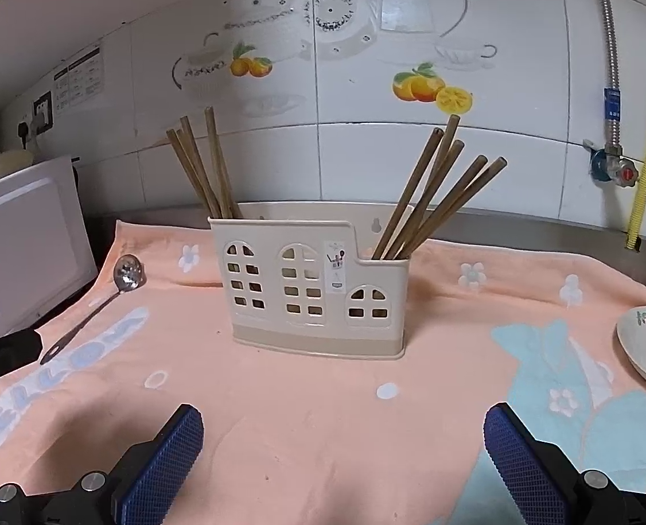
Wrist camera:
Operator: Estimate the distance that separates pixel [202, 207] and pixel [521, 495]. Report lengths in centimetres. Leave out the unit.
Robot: 53.2
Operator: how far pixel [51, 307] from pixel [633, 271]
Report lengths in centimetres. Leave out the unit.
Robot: 90.7
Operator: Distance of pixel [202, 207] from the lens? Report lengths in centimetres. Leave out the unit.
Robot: 51.9
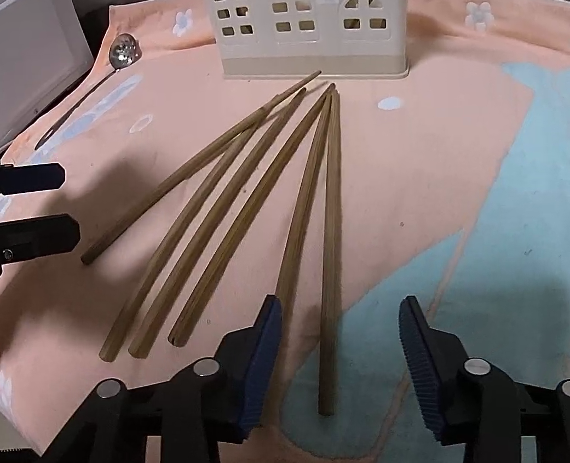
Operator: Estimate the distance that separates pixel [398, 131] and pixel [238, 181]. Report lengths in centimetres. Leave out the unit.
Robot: 11.4
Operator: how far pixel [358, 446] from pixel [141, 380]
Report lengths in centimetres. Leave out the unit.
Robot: 10.2
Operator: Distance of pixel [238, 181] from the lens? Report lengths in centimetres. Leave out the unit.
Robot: 21.0
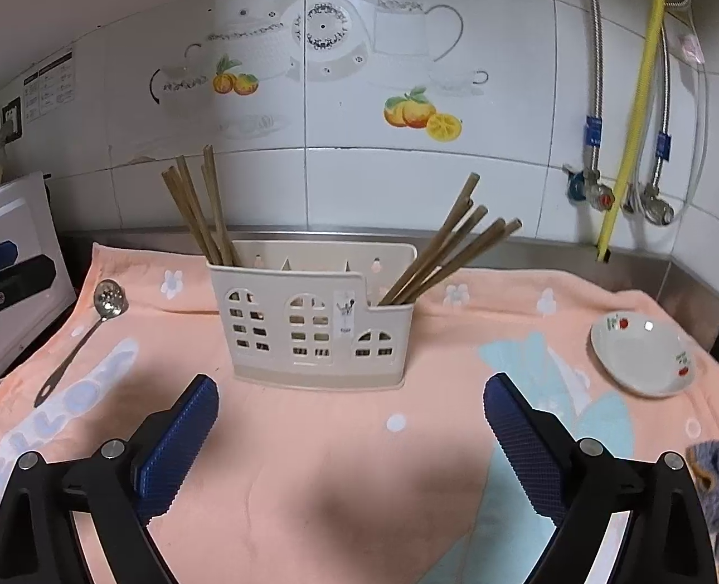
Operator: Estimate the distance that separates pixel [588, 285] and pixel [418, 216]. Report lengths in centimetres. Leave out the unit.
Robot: 28.3
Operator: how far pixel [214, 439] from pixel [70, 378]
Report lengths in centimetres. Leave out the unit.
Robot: 24.3
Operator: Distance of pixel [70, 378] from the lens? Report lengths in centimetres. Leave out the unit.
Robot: 32.1
